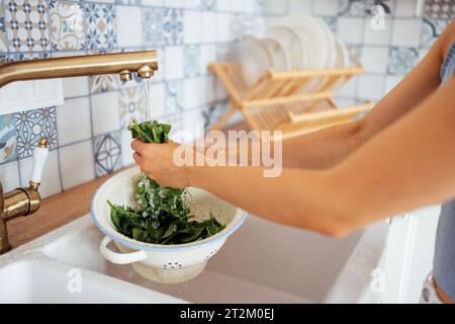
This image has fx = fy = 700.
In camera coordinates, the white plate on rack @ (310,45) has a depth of 183 centimeters.
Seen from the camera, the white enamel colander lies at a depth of 109 centimeters.
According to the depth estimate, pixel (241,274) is 141 centimeters from the camera.
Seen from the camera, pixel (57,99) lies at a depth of 130 centimeters.
